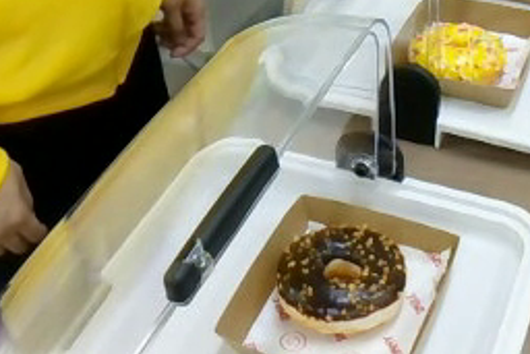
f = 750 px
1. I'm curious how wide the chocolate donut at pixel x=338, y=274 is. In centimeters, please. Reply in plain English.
I'd estimate 8.9 centimeters.
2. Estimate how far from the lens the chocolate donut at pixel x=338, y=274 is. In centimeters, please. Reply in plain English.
It's 52.9 centimeters away.
